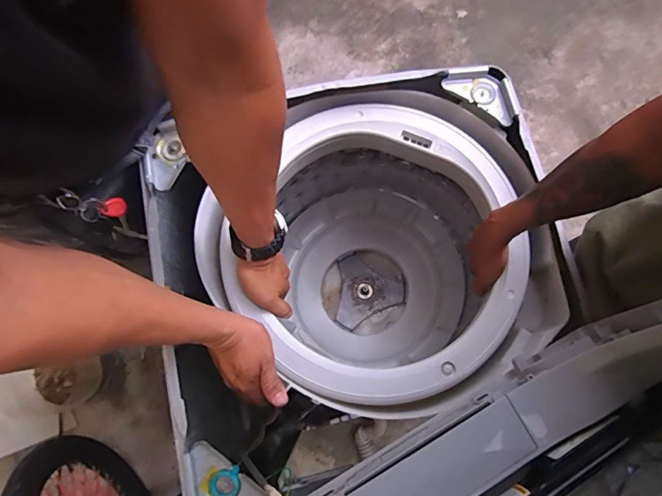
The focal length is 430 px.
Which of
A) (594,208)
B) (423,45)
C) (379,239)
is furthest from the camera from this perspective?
(423,45)

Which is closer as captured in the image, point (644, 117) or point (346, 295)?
point (644, 117)

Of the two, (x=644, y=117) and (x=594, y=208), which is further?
(x=594, y=208)

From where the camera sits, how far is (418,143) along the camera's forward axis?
2.107 feet

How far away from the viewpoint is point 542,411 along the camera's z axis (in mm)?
374

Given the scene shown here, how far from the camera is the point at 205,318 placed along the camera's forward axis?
489 mm

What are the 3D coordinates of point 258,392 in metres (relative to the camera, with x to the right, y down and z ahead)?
(-0.088, 0.178, 0.541)

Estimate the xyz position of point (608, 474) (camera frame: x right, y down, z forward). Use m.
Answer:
(0.230, 0.188, 0.338)

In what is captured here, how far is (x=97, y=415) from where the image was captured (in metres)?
1.266

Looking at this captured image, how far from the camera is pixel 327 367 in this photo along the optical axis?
0.559 metres

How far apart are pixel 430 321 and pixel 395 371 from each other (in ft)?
1.577

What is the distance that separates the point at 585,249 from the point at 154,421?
1.184 m

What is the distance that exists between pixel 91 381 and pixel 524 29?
1838 mm

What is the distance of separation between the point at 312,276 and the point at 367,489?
69.0 cm

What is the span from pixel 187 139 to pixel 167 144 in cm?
23.5

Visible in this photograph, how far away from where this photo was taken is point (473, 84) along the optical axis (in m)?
0.637

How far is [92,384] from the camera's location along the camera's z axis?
1086 mm

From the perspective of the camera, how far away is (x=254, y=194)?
0.441 meters

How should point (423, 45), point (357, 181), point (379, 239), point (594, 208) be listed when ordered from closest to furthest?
point (594, 208) → point (357, 181) → point (379, 239) → point (423, 45)

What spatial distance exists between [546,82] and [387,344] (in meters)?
1.208

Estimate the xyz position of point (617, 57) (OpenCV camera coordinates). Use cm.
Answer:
(109.0, -72.6, 156.6)

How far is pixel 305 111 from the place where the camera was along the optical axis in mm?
651
